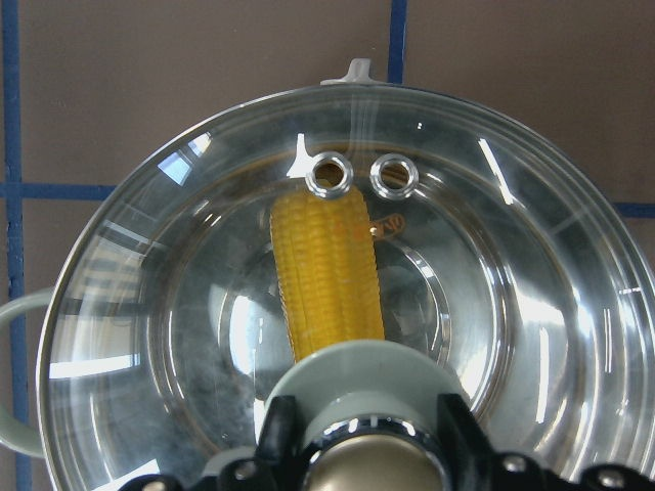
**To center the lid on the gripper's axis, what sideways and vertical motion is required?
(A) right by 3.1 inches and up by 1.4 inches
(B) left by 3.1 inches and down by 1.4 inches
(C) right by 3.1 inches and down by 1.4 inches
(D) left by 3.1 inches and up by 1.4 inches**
(A)

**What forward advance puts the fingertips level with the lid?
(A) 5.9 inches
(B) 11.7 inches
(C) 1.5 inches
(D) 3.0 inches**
(D)

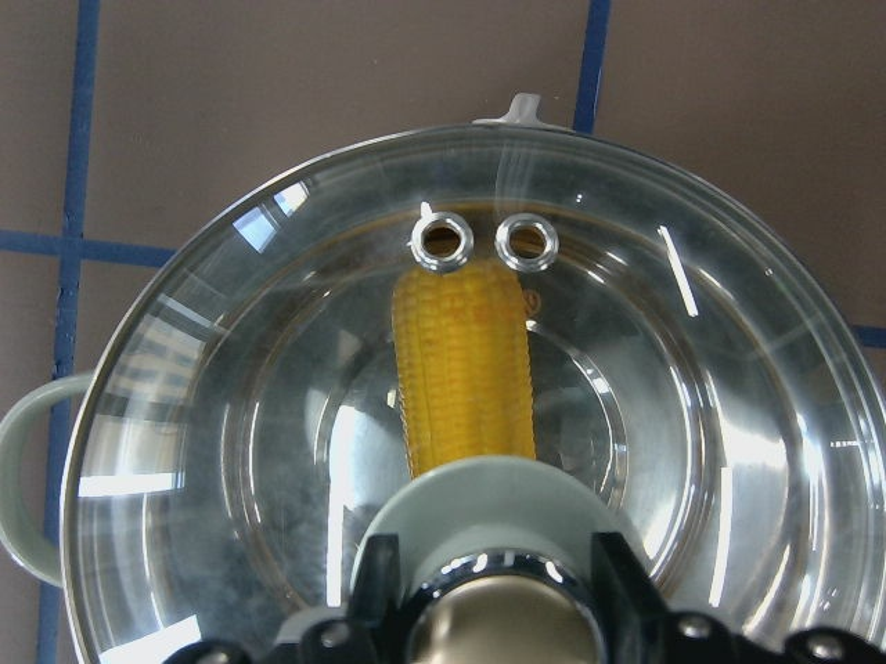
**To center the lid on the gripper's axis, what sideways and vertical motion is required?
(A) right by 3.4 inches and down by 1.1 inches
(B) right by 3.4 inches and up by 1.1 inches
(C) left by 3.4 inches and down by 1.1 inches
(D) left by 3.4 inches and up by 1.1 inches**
(B)

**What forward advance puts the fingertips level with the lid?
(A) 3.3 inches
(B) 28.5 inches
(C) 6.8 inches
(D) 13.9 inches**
(A)

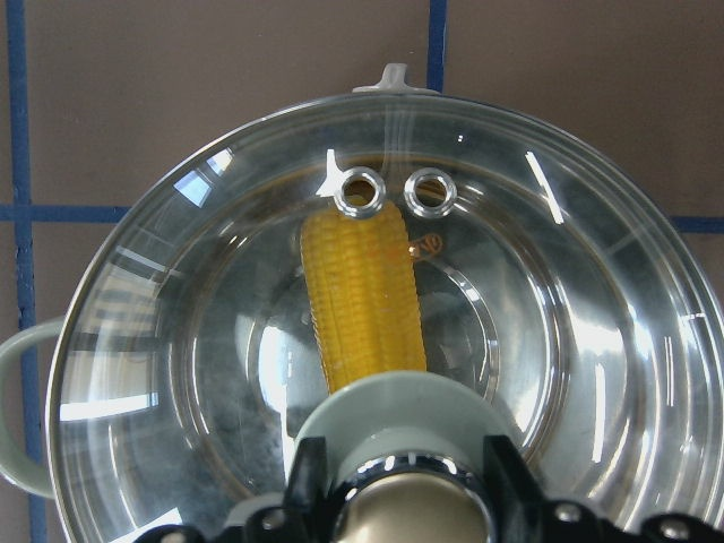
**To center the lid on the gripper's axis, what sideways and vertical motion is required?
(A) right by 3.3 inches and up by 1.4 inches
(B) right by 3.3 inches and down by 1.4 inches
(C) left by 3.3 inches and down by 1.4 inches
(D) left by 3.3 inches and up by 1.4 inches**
(A)

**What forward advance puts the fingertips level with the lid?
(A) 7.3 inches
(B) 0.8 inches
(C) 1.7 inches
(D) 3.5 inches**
(D)

